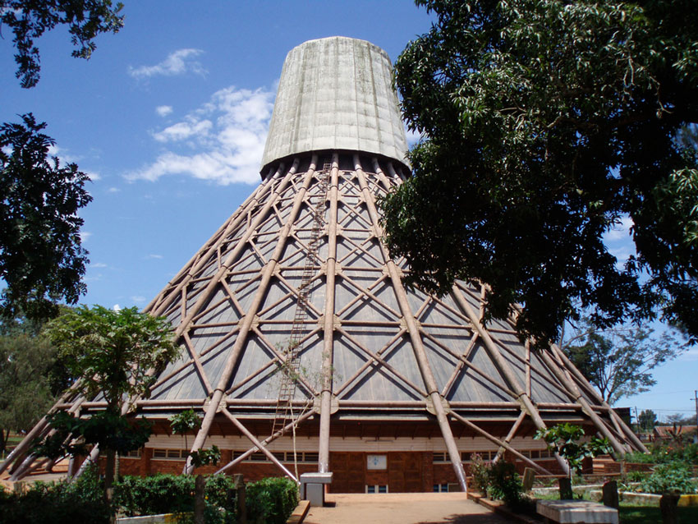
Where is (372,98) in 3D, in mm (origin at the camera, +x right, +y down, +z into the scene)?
(1421, -9894, 33562)

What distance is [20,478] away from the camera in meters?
20.2

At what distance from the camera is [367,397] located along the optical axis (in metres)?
19.3

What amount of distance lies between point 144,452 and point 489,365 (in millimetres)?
13590

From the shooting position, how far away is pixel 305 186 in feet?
98.0

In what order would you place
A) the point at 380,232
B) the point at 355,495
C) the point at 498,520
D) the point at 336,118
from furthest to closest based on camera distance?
the point at 336,118 > the point at 380,232 > the point at 355,495 > the point at 498,520

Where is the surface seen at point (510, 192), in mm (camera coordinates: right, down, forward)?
(3415, -1469, 11703)

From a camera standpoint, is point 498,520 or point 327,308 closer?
point 498,520

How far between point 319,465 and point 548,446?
7.05 m

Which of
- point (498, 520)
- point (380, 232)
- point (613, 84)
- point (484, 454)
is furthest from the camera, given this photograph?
point (380, 232)

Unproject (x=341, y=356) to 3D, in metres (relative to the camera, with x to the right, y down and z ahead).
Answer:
(-0.29, 3.55, 20.72)

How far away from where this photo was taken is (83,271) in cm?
1146

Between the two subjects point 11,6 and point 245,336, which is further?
point 245,336

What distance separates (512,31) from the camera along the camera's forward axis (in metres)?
11.0

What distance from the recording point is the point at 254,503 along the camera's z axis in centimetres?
1057

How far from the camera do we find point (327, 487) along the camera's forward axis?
18.3 meters

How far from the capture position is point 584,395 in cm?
2439

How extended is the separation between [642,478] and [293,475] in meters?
10.7

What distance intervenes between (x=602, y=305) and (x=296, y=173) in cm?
2159

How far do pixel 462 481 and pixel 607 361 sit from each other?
40.2 m

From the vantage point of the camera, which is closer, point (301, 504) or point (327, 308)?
point (301, 504)

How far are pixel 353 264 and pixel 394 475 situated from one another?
9.53 metres

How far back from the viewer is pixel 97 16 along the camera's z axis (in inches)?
459
